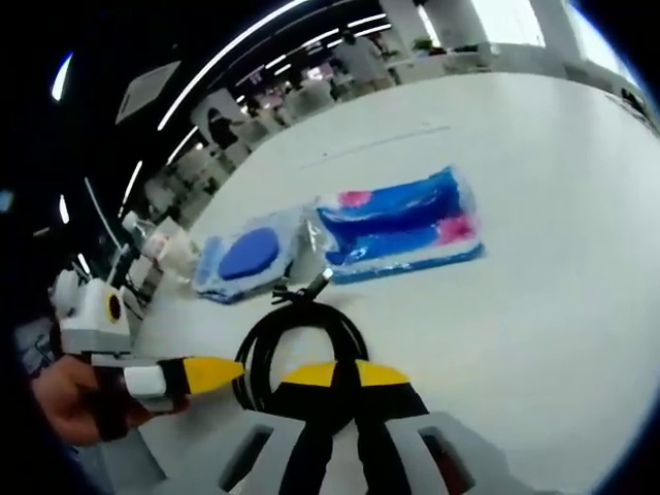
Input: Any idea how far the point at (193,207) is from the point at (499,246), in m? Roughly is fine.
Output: Approximately 5.1 m
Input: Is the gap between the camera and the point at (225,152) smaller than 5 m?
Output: Yep
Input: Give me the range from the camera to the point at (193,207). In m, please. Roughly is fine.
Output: Approximately 3.9 m
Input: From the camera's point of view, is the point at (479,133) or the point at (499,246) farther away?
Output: The point at (479,133)
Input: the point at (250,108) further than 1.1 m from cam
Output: Yep
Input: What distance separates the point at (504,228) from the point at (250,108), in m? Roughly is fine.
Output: Approximately 3.0 m
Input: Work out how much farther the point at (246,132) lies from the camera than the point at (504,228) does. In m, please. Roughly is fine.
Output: Approximately 2.1 m
